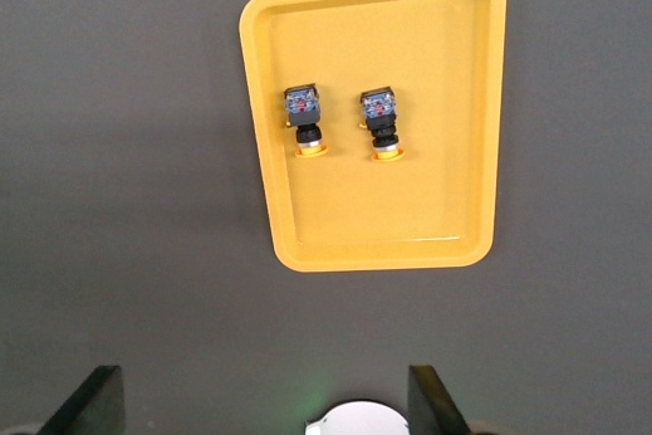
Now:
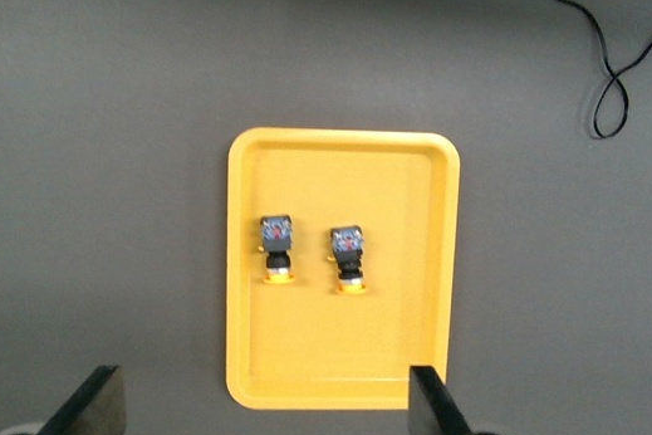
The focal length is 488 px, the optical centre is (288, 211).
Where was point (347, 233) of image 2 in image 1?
[376, 98]
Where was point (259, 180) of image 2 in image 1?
[279, 49]
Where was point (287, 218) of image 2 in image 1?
[311, 87]
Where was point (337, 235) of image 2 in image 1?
[366, 101]
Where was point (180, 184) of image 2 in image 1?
[200, 63]
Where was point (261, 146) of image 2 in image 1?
[275, 11]
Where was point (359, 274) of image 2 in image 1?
[395, 140]
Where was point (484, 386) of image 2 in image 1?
[538, 240]
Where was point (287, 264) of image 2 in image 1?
[317, 136]
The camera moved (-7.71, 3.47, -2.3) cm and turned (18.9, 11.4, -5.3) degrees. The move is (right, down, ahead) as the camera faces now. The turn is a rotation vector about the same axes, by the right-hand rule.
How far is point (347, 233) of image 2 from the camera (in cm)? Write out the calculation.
In image 1: (376, 98)
Lens distortion: small
Corrected for the turn = (376, 98) rotated by (-18.9, -11.4, 5.3) degrees = (279, 266)
Parallax in x = 279 - 347 = -68 px
Pixels from centre = 279 - 288 = -9 px
Depth = (focal length * move right - pixels from centre * move ahead) / parallax = (488 * (-7.71) - (-9) * (-2.3)) / (-68) = (-3762.48 - 20.7) / (-68) = -3783.18 / (-68) = 55.6 cm
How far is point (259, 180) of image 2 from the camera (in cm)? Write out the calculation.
In image 1: (279, 49)
Lens distortion: small
Corrected for the turn = (279, 49) rotated by (-18.9, -11.4, 5.3) degrees = (190, 210)
Parallax in x = 190 - 259 = -69 px
Pixels from centre = 190 - 288 = -98 px
Depth = (focal length * move right - pixels from centre * move ahead) / parallax = (488 * (-7.71) - (-98) * (-2.3)) / (-69) = (-3762.48 - 225.4) / (-69) = -3987.88 / (-69) = 57.8 cm
